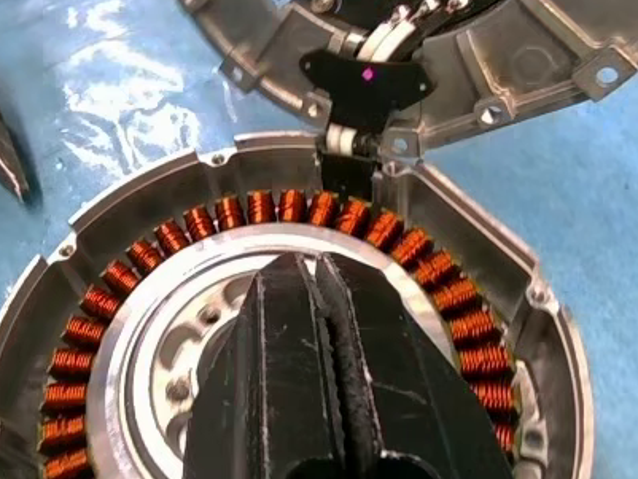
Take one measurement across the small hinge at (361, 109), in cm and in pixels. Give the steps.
Physical span ≈ 1.4 cm
Edge pixels: (358, 136), (367, 62)
Apparent span = √((367 − 358)² + (136 − 62)²) = 75 px
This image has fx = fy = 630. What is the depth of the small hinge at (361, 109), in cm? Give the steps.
Distance from the camera = focal length × physical span / apparent span = 630 × 1.4 / 75 = 11.8 cm
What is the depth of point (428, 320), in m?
0.106
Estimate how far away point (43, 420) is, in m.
0.109
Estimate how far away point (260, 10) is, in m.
0.114
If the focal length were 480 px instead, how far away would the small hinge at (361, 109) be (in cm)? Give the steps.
Distance from the camera = focal length × physical span / apparent span = 480 × 1.4 / 75 = 9.0 cm
